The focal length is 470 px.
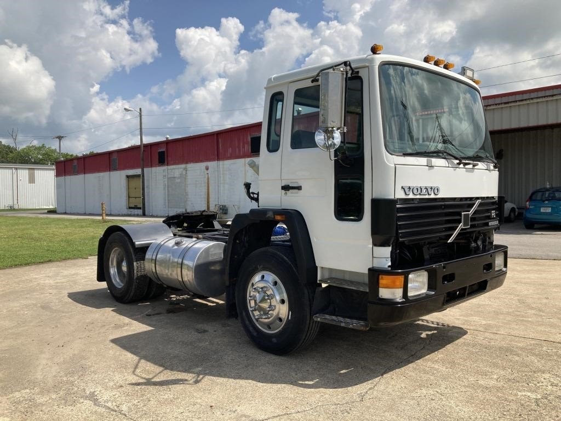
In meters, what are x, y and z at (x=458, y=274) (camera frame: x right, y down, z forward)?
(1.53, 0.55, 4.09)

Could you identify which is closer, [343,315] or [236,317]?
[343,315]

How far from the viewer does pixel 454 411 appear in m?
3.34

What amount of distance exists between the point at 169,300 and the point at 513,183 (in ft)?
69.0

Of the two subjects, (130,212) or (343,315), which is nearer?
(343,315)

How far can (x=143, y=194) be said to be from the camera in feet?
112

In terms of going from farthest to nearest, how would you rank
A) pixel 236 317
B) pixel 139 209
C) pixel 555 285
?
pixel 139 209, pixel 555 285, pixel 236 317

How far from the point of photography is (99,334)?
536cm

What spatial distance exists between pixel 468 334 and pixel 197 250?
3.20 metres

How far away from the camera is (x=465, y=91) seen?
4.85 meters

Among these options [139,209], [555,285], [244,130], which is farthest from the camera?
[139,209]

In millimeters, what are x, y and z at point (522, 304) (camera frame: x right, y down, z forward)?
(3219, 1250, 6301)

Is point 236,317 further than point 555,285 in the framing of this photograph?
No

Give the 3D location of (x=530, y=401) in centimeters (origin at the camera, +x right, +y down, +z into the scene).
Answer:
(182, 140, 346)

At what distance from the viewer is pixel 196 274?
5551 millimetres

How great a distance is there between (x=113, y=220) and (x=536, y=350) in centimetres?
2581

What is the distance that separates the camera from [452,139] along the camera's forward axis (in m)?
4.44

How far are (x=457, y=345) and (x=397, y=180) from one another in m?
2.06

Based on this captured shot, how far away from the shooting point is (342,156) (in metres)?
3.99

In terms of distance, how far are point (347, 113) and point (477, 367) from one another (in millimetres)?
2492

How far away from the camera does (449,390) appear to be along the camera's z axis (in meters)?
3.70

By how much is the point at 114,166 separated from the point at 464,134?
3832 centimetres

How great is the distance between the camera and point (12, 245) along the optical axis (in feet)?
46.7
